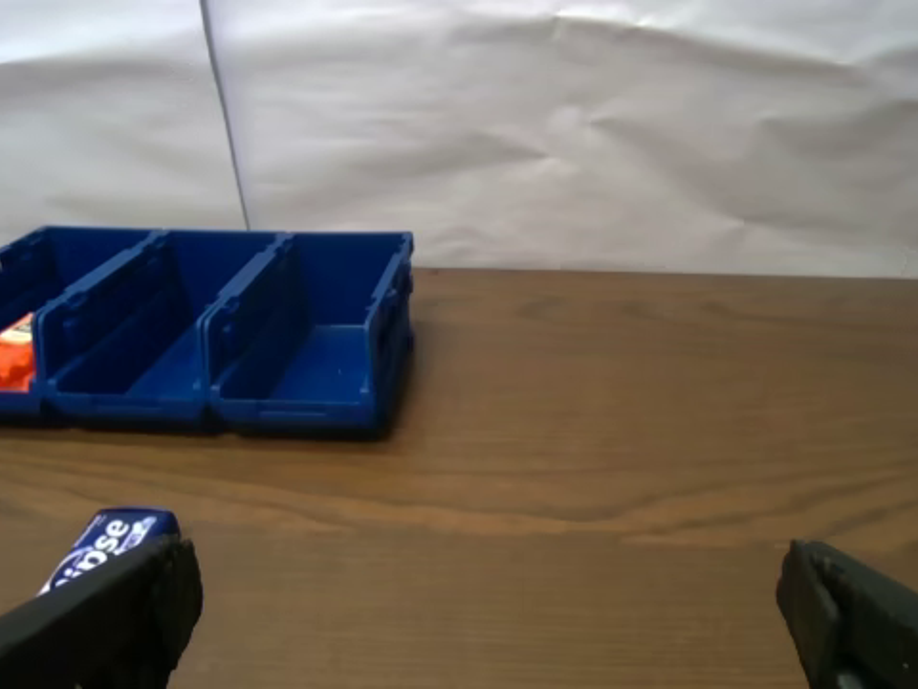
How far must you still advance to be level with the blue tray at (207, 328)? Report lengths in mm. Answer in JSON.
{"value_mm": 243}
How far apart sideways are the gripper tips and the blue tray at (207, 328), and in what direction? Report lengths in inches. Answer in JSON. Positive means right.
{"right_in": -6.7}
